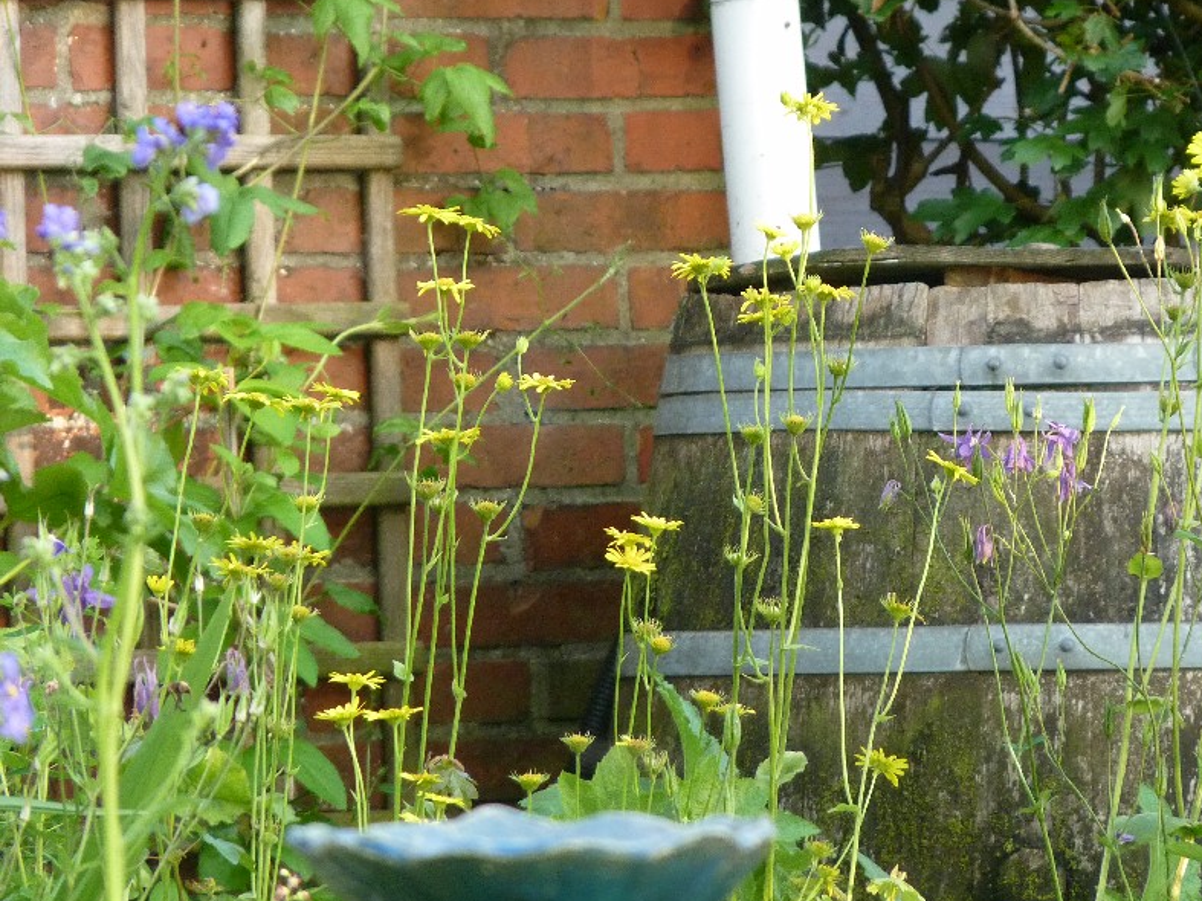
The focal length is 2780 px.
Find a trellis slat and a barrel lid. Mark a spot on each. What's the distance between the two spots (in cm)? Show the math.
Trellis slat: at (268, 312), depth: about 282.9 cm
Barrel lid: at (990, 263), depth: about 227.6 cm
Gap across the image: about 69.5 cm
Depth gap = 282.9 - 227.6 = 55.3 cm
Total distance = sqrt(gap across the image^2 + depth gap^2) = sqrt(69.5^2 + 55.3^2) = 88.8 cm
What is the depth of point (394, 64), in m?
2.828
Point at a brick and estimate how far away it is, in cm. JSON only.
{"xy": [515, 144], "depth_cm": 290.6}
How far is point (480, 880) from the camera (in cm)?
141.3
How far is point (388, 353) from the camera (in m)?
2.868
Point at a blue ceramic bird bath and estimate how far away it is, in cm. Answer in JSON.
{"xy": [533, 877], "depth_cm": 141.4}
